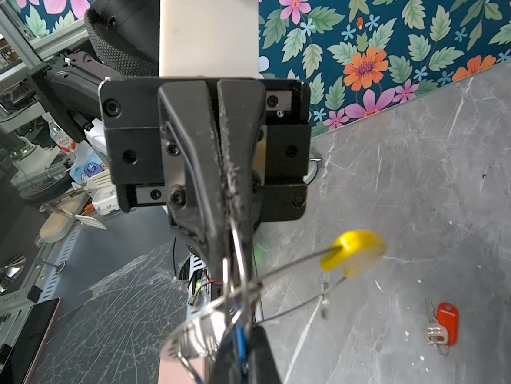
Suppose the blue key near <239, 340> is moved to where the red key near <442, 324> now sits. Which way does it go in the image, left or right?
right
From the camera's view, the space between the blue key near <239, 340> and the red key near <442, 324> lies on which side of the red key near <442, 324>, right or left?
left
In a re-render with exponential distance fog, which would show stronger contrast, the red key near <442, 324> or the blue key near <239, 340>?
the blue key
